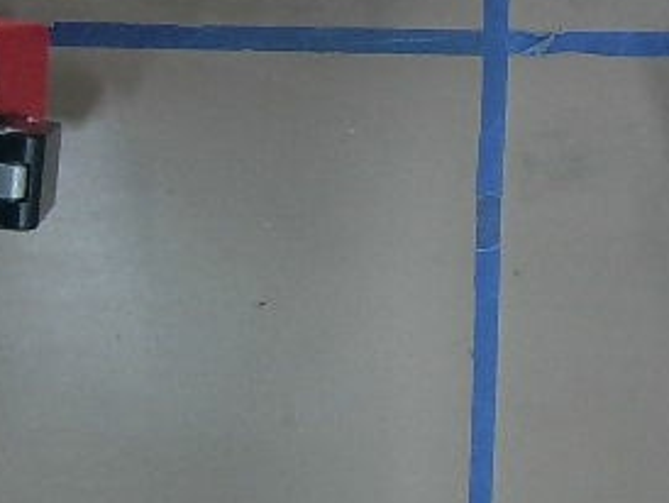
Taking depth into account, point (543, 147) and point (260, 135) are 0.115 metres apart.
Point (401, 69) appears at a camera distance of 0.450 metres.
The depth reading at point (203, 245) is 0.477 metres.
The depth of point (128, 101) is 0.465 metres.
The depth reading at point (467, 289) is 0.470 metres.
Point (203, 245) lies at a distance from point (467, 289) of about 0.110 metres.
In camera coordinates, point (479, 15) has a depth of 0.442 metres.
